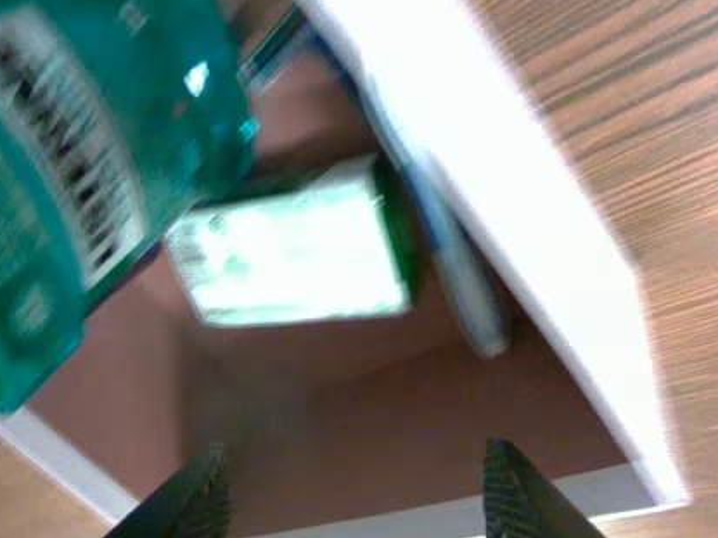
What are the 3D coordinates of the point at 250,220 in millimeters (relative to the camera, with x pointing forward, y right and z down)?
(197, -38, -17)

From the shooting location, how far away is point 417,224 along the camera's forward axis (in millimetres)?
205

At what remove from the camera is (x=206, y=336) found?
273mm

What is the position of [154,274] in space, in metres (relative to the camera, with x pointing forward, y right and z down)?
(0.259, -0.095, 0.002)

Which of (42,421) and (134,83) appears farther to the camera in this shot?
(42,421)

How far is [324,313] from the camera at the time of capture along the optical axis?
0.211 m

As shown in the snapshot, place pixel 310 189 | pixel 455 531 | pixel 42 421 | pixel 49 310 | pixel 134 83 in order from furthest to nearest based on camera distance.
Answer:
pixel 42 421 → pixel 310 189 → pixel 455 531 → pixel 134 83 → pixel 49 310

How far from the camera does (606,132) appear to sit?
17.5 centimetres

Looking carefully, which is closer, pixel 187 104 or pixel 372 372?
pixel 187 104

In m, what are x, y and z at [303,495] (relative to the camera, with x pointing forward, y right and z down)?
(0.219, -0.022, 0.089)

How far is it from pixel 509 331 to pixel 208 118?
133mm

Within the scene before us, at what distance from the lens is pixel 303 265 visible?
0.658 ft

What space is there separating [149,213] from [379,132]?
3.26 inches

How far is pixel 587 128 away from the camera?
0.175 meters

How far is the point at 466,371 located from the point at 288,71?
0.127 metres

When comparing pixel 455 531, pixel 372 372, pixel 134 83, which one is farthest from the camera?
pixel 372 372

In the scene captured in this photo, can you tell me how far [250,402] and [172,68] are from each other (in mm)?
182

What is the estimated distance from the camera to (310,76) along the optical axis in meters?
0.186

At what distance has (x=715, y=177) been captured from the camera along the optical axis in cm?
17.4

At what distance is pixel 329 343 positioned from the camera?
25.3 centimetres

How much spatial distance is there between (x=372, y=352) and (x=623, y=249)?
10.9 cm

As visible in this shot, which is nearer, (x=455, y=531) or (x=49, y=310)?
(x=49, y=310)

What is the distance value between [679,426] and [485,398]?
99 mm
